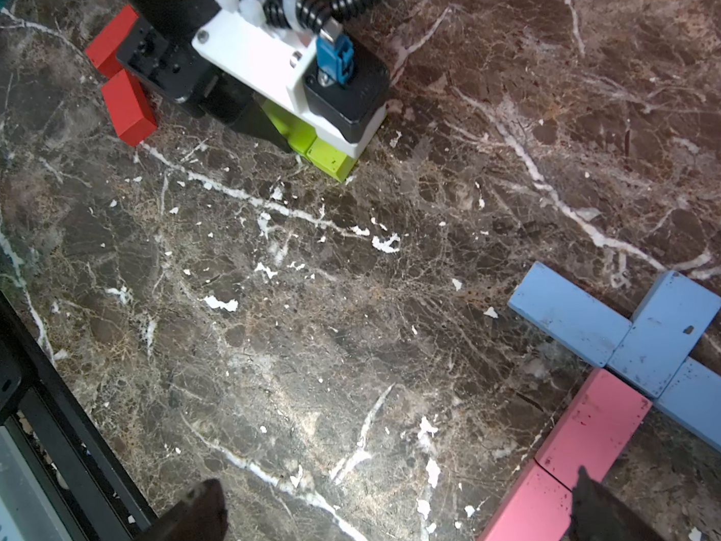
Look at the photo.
Prompt: In the real world, how wide is the red block seen at (126, 101)?
A. 3.5 cm
B. 16.6 cm
C. 36.4 cm
D. 7.6 cm
Response: A

Prompt: how long is the red block seen at (126, 101) actually, not in the image
A. 6.3 cm
B. 1.7 cm
C. 12.2 cm
D. 3.3 cm
Response: A

